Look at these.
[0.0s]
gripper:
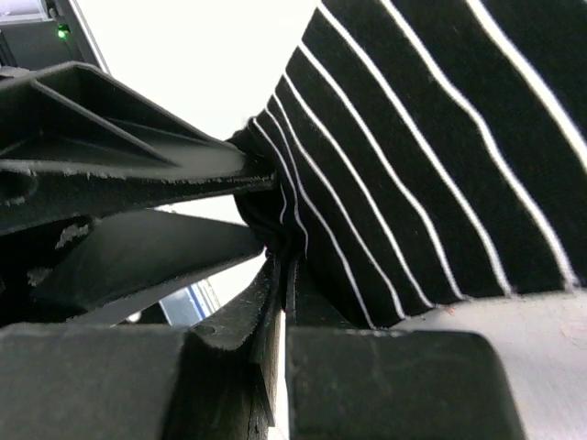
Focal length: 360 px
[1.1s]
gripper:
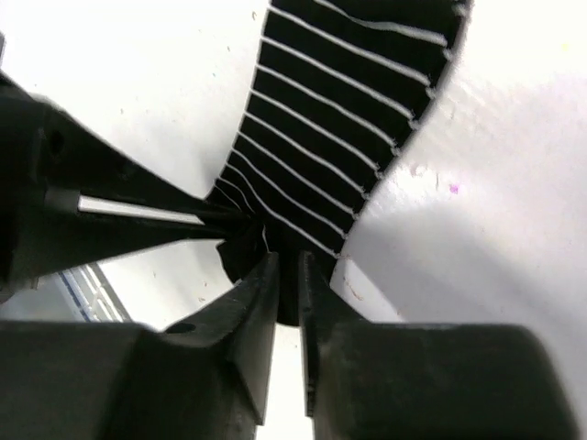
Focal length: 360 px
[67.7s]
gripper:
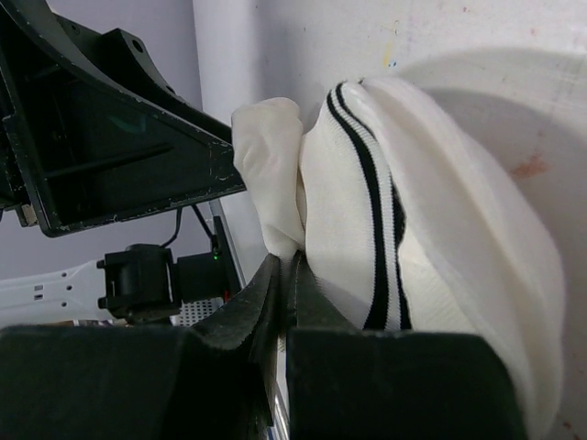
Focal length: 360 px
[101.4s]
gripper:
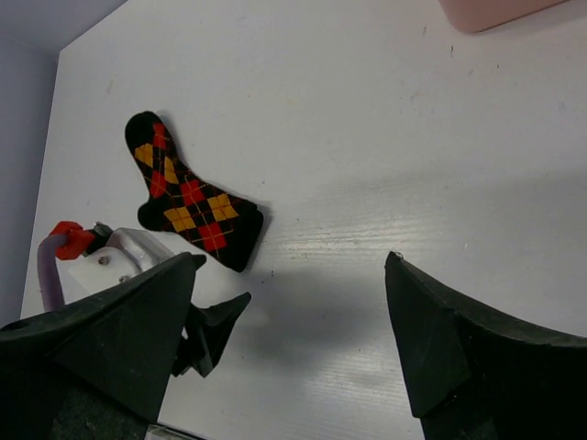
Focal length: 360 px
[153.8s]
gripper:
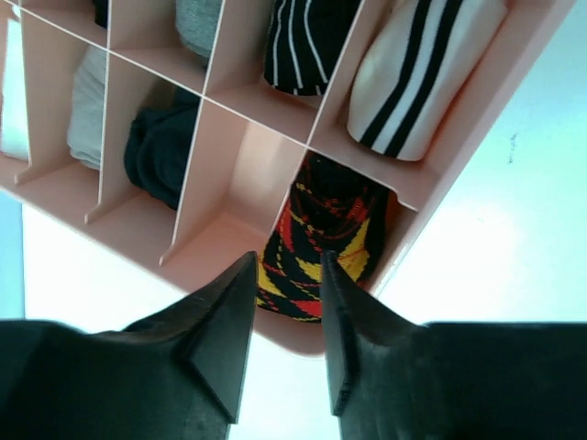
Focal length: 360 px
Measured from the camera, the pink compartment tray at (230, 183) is 11 in away.
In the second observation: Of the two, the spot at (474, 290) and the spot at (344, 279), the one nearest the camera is the spot at (474, 290).
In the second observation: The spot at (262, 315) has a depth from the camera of 4 in.
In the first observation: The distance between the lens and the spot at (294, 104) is 4 in.
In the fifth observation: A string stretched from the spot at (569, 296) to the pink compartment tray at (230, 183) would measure 10 in.
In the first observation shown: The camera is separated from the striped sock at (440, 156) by 3 in.
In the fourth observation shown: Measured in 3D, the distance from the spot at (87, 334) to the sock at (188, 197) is 16 in.
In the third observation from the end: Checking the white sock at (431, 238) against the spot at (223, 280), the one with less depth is the white sock at (431, 238).
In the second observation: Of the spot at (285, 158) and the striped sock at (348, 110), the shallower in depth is the striped sock at (348, 110).
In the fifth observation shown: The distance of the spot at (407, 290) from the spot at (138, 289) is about 11 in.
